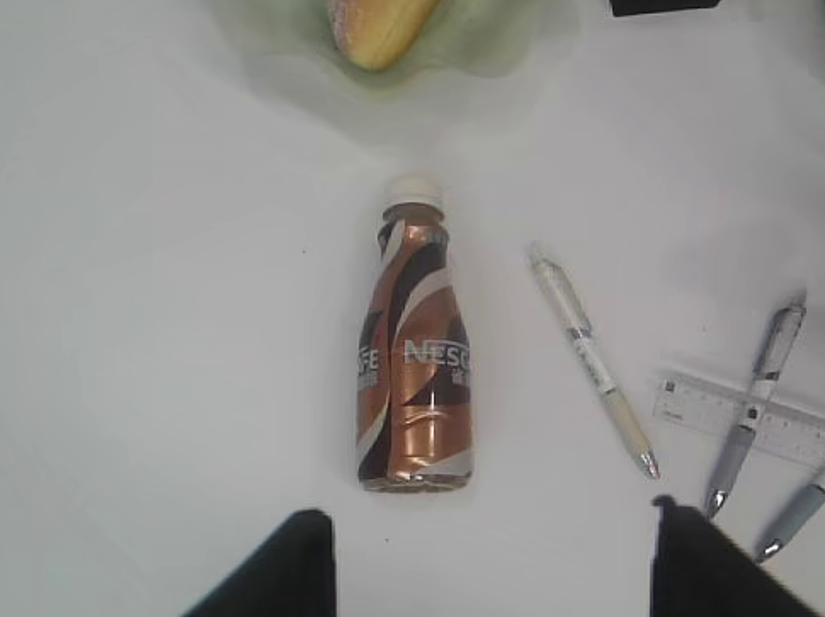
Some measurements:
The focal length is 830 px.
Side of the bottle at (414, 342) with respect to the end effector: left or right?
left
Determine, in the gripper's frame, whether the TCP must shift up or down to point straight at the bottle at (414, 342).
down
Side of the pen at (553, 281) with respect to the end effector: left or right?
right
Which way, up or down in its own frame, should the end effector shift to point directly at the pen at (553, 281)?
down
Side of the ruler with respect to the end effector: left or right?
right
